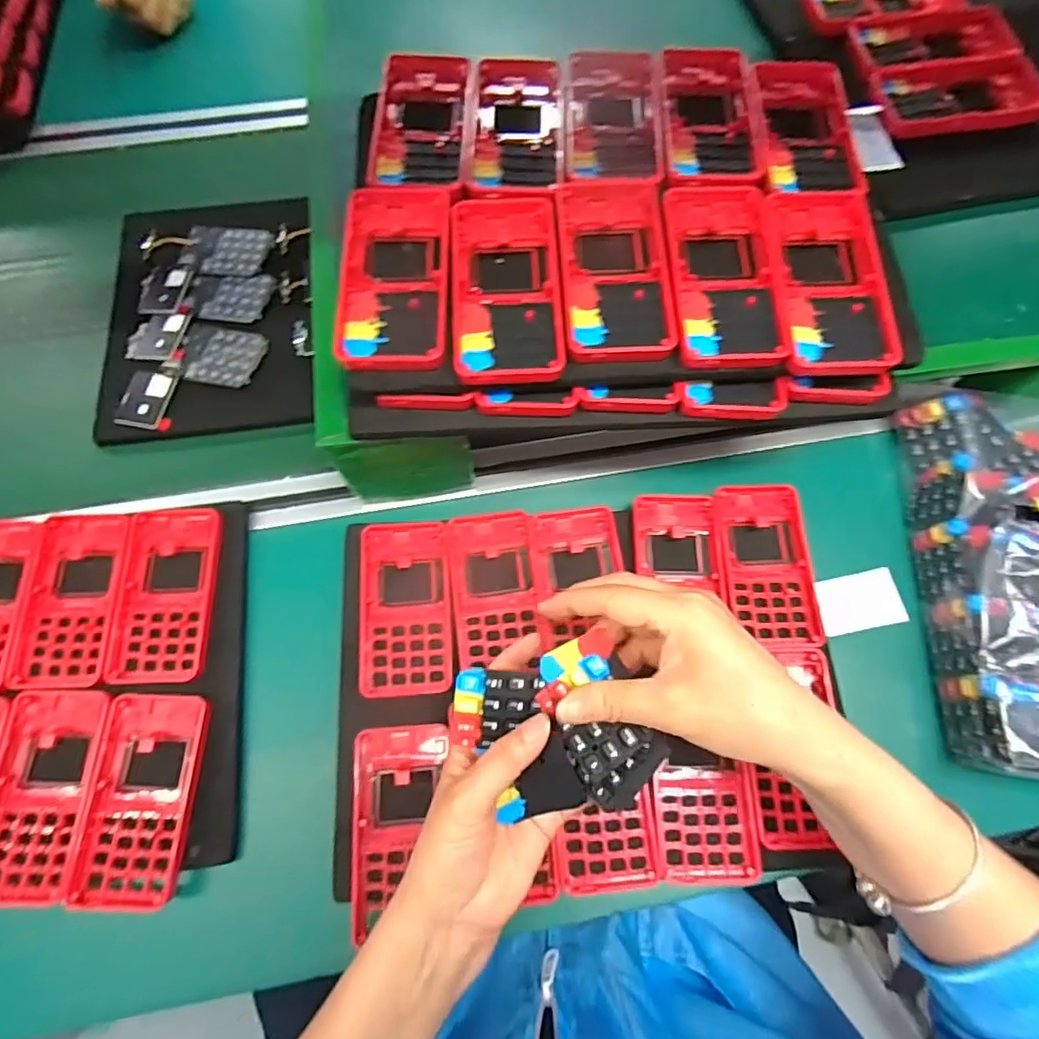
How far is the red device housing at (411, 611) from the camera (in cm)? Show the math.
Opposite edges: (405, 523), (405, 697)
Actual size ≈ 12.2 cm
Size in pixels = 697 - 523 = 174 px
Focal length ≈ 580 px
Distance = focal length * actual size / size in pixels = 580 * 12.2 / 174 = 40.7 cm
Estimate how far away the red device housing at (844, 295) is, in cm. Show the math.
Opposite edges: (823, 195), (848, 375)
Actual size ≈ 11.0 cm
Size in pixels = sqrt((848 - 823)^2 + (375 - 195)^2) = 182 px
Distance = focal length * actual size / size in pixels = 580 * 11.0 / 182 = 35.1 cm
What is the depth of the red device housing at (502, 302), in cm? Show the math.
Opposite edges: (501, 197), (511, 385)
Actual size ≈ 11.4 cm
Size in pixels = sqrt((511 - 501)^2 + (385 - 197)^2) = 188 px
Distance = focal length * actual size / size in pixels = 580 * 11.4 / 188 = 35.2 cm
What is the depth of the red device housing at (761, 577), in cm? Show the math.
Opposite edges: (745, 486), (775, 651)
Actual size ≈ 12.3 cm
Size in pixels = sqrt((775 - 745)^2 + (651 - 486)^2) = 168 px
Distance = focal length * actual size / size in pixels = 580 * 12.3 / 168 = 42.5 cm
